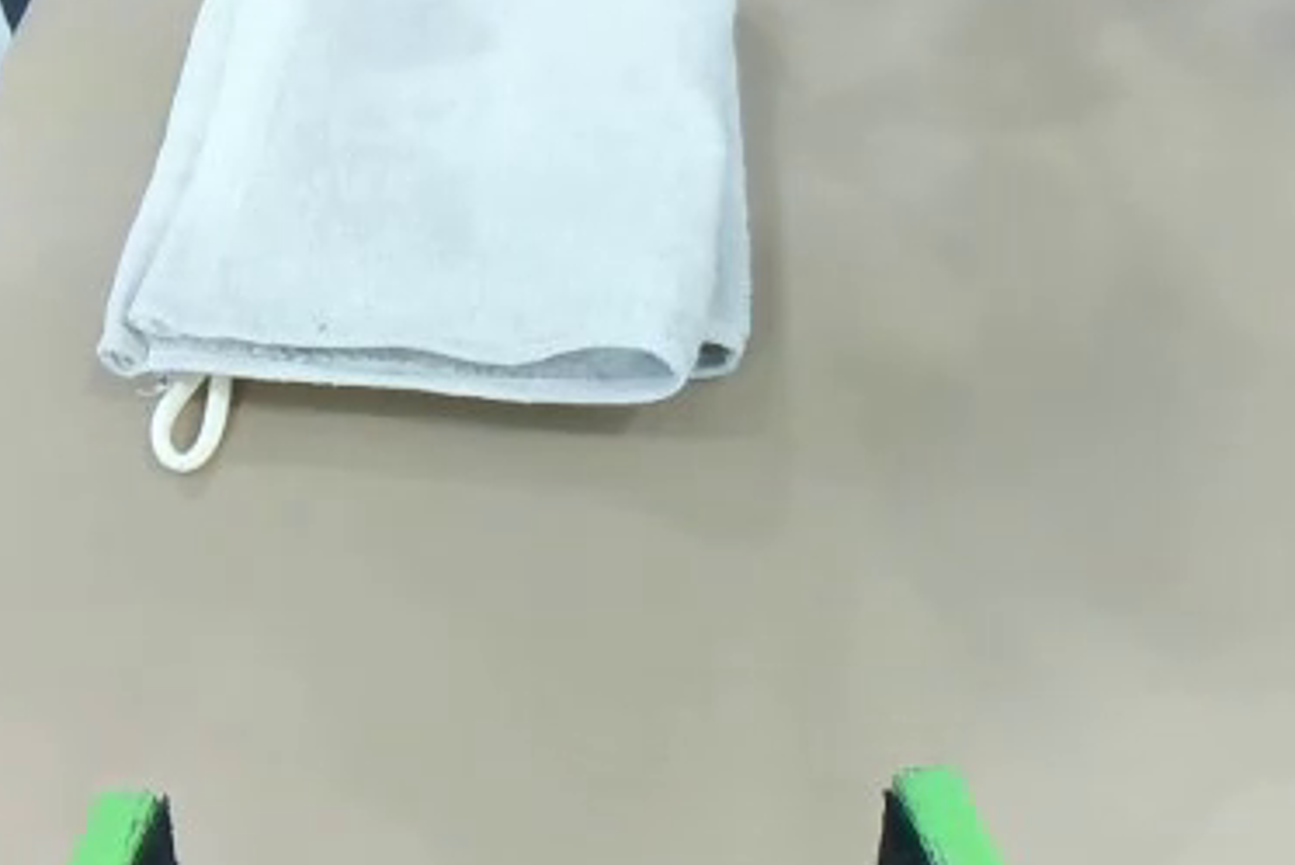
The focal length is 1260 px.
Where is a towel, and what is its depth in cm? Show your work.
Location: (446, 158)
Edges: (142, 207), (746, 185)
Size in the image = √((746 - 142)² + (207 - 185)²) = 604 px
Physical size ≈ 18.9 cm
Distance = focal length · physical size / size in the image = 1260 · 18.9 / 604 = 39.4 cm
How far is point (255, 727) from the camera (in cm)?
31.3
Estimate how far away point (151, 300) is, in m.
0.361
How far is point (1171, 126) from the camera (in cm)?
40.3
